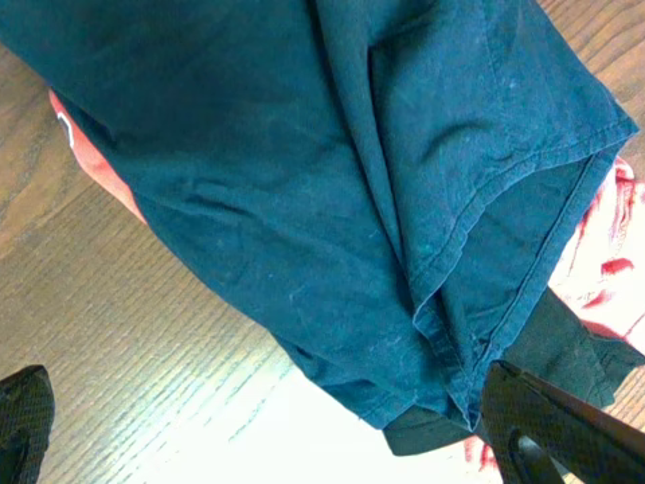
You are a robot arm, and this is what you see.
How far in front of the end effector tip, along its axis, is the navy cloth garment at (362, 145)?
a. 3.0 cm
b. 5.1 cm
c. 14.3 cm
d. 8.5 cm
c
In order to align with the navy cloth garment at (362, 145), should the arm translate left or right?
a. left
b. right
b
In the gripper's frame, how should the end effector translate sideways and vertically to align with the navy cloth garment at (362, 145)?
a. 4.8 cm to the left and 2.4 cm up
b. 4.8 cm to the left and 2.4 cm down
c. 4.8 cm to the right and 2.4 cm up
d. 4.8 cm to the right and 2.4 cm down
c
